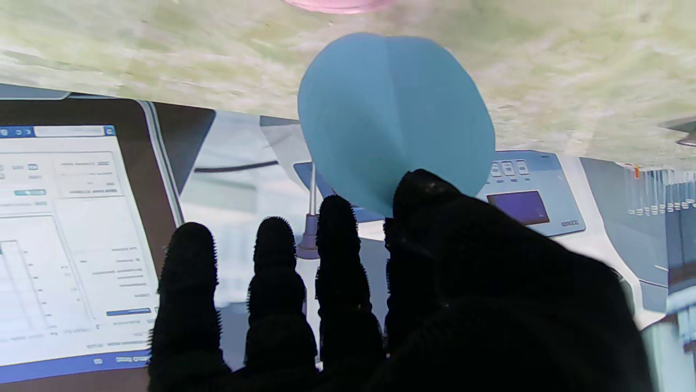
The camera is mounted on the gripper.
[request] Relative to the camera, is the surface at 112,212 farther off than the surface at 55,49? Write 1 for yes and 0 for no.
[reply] 1
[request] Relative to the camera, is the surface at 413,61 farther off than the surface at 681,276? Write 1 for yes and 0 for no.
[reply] 0
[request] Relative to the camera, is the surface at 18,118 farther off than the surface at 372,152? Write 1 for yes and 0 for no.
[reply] 1
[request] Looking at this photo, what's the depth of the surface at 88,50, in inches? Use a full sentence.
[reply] By my estimate, the surface at 88,50 is 8.3 inches from the camera.
